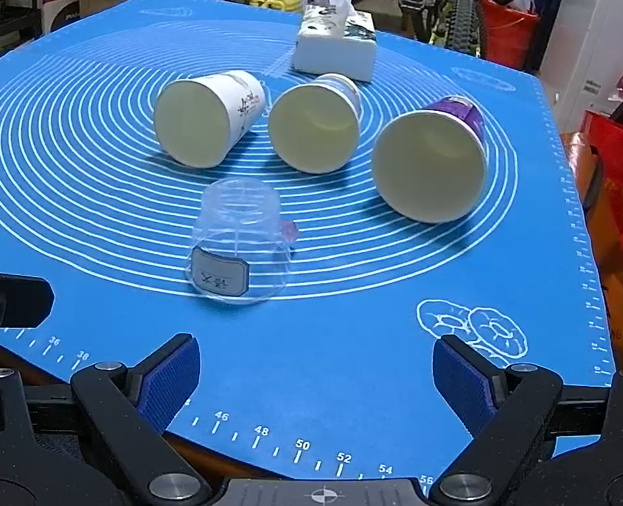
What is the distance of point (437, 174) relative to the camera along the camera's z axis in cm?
32.3

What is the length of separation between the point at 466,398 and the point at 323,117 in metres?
0.274

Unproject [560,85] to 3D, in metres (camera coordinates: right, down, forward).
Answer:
(0.872, -0.581, 1.502)

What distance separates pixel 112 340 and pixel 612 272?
0.784 meters

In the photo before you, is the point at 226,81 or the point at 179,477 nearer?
the point at 179,477

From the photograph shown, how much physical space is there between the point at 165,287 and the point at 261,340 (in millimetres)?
64

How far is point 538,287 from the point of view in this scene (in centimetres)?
30.9

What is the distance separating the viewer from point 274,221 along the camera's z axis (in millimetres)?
264

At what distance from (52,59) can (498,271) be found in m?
0.535

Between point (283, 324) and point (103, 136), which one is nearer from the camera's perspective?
point (283, 324)

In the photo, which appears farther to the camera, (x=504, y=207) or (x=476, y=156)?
(x=504, y=207)

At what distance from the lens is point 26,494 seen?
0.051 meters

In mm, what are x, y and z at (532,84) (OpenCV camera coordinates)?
(323, -245, 642)

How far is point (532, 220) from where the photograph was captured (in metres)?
0.369

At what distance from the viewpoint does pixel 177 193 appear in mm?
336

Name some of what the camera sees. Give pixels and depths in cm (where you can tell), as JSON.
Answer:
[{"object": "tissue box", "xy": [336, 44], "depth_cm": 50.4}, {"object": "clear plastic cup", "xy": [240, 242]}]

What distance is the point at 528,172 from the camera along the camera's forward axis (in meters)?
0.430

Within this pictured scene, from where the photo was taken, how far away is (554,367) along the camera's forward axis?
0.843 feet
